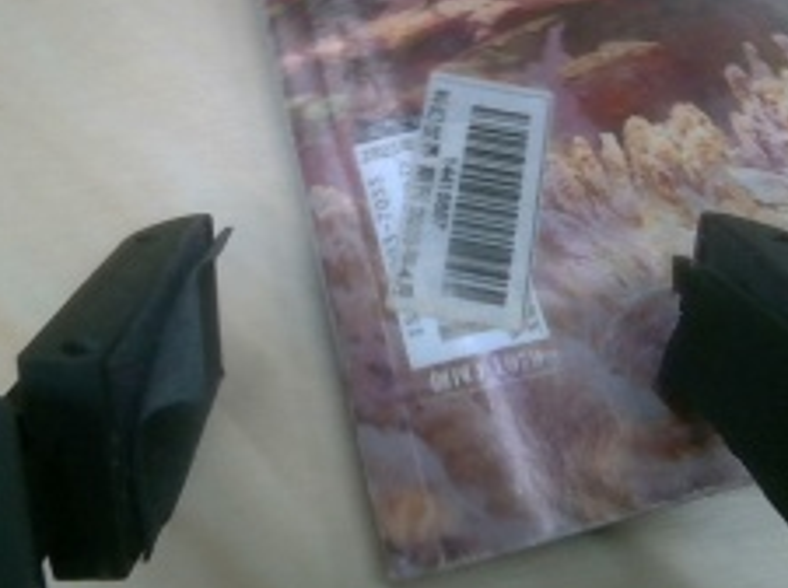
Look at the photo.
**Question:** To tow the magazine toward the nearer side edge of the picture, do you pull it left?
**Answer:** no

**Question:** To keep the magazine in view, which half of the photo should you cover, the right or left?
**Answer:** left

